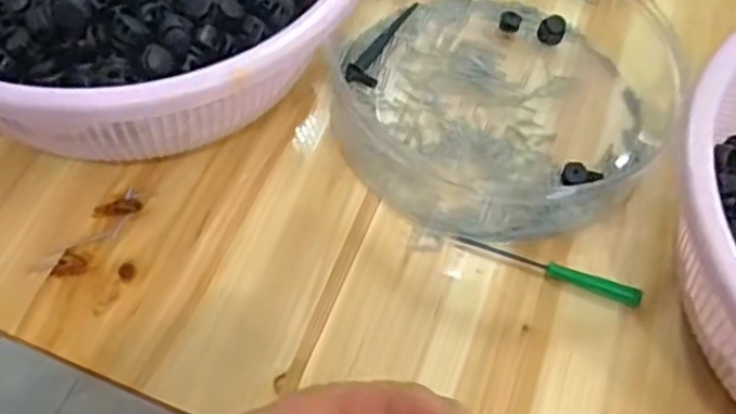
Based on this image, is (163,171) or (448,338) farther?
(163,171)

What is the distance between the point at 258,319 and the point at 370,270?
64 mm

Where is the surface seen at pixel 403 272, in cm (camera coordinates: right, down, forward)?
(1.9, 3.5, 40.3)

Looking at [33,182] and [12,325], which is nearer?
[12,325]

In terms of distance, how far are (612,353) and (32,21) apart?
1.101ft

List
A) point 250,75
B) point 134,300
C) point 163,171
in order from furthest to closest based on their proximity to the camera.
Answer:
point 163,171 → point 134,300 → point 250,75

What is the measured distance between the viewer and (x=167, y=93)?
33.0 centimetres

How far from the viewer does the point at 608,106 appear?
1.553 feet

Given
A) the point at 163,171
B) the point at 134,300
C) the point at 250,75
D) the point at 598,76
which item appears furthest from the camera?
the point at 598,76

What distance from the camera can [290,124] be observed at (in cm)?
44.7

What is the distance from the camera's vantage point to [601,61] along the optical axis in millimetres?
495

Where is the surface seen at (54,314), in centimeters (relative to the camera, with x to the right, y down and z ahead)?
(-15.6, 5.4, 37.5)

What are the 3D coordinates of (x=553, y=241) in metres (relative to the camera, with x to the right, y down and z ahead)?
(0.100, 0.019, 0.415)

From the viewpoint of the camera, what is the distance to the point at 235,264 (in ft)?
1.309

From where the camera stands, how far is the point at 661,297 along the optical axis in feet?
1.327

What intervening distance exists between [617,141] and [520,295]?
0.125m

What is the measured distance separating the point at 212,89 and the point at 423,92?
167mm

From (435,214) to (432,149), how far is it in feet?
0.146

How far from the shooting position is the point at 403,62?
477 mm

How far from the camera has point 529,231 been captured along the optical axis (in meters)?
0.416

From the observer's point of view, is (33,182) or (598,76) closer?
(33,182)

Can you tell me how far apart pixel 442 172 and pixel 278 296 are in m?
0.119

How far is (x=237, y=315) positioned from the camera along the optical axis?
383 mm
